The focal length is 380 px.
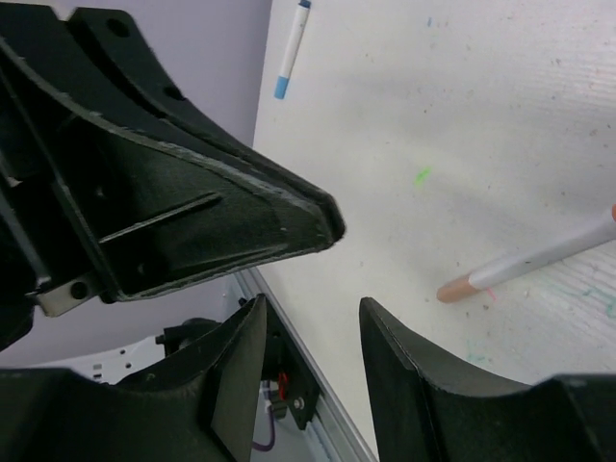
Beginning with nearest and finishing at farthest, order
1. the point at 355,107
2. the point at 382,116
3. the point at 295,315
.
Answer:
the point at 382,116
the point at 355,107
the point at 295,315

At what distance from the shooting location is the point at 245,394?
0.107 meters

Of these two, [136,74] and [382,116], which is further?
[382,116]

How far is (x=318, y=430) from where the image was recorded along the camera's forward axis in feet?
1.386

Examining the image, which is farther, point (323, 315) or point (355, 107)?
point (323, 315)

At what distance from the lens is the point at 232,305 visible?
727 millimetres

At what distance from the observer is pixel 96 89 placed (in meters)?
0.115

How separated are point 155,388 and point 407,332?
67 millimetres

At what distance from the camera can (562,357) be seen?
0.632 feet

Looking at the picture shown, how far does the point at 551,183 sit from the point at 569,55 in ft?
0.211

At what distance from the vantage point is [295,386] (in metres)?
0.452

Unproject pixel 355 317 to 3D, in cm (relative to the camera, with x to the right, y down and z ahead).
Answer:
(3.8, 7.6, 36.2)

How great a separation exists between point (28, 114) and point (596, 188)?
23.2 centimetres

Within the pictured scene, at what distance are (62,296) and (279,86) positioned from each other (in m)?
0.437

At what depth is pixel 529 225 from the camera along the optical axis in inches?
8.18

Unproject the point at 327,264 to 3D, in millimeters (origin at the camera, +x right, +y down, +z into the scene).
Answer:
(13, 29, 407)

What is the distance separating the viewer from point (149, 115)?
0.116 m

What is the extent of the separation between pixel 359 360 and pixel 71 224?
11.14 inches

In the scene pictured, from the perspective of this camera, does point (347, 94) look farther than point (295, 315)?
No

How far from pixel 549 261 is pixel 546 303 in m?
0.023

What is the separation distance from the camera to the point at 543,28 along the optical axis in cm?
20.0

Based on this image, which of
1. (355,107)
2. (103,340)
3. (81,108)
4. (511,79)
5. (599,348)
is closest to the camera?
(81,108)

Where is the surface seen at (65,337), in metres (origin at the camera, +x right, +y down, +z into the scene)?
(-0.450, 0.181, 0.674)
